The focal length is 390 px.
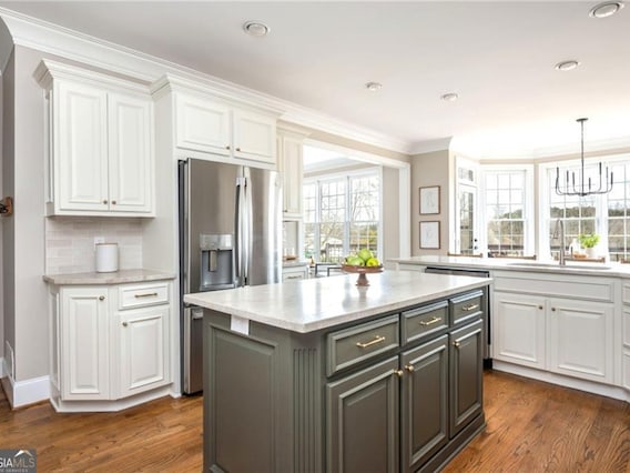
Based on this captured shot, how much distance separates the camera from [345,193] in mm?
7289

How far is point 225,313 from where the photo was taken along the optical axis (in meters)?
1.71

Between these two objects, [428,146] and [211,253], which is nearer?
[211,253]

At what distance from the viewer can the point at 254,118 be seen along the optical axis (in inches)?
137

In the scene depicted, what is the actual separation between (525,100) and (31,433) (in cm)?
507

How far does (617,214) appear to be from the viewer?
5880 millimetres

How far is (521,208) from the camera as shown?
672 centimetres

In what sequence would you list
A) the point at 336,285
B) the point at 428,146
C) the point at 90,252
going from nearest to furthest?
the point at 336,285 < the point at 90,252 < the point at 428,146

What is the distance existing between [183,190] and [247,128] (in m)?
0.87

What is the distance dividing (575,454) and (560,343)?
1105mm

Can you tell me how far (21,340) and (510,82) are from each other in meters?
4.55

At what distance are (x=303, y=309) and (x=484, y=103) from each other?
375 cm

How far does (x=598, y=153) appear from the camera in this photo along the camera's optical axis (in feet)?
19.8

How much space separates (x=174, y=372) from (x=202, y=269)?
803mm

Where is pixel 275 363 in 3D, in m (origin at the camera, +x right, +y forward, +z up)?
(-0.15, 1.46, -0.48)

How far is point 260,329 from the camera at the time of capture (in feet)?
5.03

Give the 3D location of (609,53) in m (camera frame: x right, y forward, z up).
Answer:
(2.33, 3.05, 1.44)

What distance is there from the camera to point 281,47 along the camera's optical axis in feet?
9.76

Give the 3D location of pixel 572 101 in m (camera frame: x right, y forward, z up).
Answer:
(2.78, 4.17, 1.45)

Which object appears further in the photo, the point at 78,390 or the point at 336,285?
the point at 78,390

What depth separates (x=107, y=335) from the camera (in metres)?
2.67

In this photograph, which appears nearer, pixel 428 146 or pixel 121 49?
pixel 121 49

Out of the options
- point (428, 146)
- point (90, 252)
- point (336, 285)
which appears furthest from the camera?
point (428, 146)
